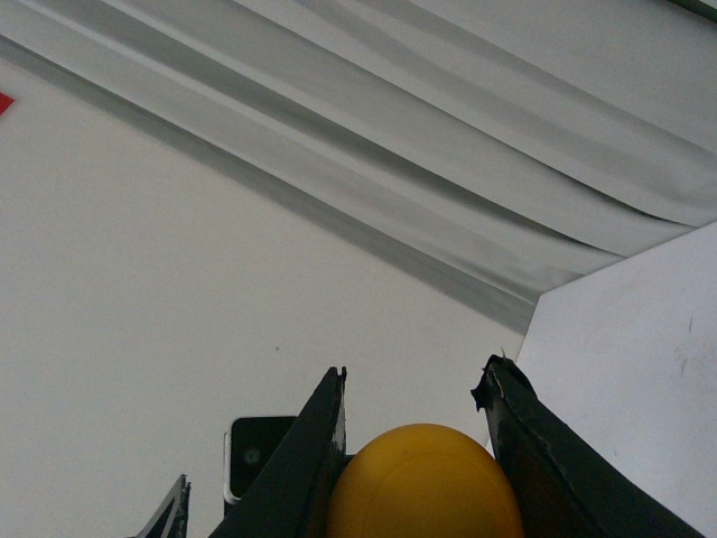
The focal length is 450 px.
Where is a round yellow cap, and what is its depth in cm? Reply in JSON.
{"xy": [422, 482], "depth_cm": 7.6}
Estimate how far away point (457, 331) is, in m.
0.851
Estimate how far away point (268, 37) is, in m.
0.514
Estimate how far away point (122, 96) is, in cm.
83.9
